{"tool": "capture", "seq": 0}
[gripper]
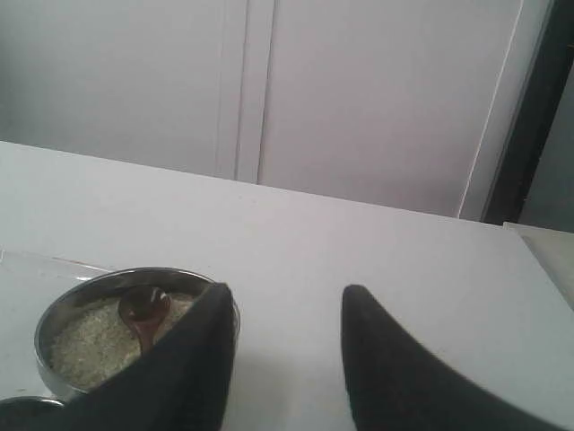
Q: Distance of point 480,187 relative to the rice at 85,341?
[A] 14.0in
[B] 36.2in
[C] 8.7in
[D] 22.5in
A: B
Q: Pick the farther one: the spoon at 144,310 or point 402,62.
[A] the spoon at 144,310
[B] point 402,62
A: B
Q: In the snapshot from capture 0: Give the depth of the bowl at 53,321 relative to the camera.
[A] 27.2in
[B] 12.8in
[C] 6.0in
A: B
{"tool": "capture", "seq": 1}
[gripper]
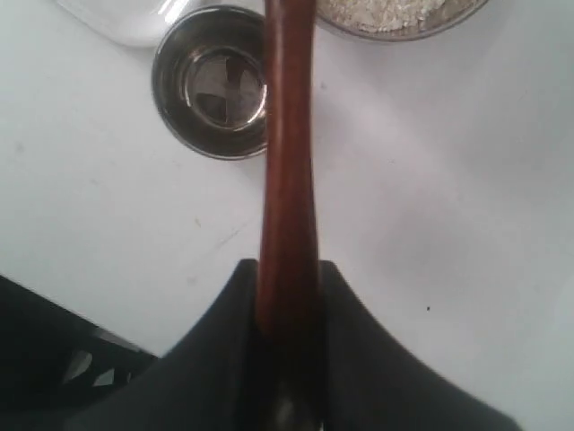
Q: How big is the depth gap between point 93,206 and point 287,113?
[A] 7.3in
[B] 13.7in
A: A
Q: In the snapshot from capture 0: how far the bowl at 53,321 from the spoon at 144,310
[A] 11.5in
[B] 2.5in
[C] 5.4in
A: B
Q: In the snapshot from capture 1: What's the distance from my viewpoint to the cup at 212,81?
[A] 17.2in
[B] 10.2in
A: B
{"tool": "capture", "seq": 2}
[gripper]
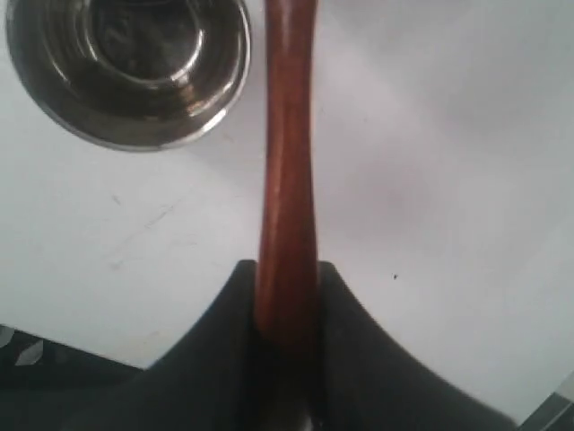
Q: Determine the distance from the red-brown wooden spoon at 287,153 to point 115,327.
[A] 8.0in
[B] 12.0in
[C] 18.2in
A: A
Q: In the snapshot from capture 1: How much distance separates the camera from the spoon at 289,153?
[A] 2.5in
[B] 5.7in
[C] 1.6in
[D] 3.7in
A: D
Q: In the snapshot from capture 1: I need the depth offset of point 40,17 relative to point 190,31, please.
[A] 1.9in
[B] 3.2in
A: A
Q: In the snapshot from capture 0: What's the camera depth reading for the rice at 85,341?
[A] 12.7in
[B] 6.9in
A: A
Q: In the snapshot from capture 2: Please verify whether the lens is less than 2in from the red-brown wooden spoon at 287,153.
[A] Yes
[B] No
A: B
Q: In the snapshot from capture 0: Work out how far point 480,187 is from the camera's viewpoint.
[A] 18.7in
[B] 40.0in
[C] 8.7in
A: B
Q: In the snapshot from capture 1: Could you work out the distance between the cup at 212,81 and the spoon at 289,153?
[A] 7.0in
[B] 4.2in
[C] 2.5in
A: A
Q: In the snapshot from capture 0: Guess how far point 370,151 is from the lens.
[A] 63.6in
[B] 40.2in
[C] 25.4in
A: B
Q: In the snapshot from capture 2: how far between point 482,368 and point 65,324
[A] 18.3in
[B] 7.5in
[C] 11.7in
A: C
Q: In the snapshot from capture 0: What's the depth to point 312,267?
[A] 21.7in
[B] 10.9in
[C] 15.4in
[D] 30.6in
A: A
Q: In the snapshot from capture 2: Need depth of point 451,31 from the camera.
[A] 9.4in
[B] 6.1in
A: A
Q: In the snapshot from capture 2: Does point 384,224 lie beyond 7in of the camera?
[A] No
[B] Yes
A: B
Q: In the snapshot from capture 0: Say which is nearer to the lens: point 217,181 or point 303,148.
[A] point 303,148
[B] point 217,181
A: B
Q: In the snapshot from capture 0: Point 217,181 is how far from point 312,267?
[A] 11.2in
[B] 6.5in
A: A
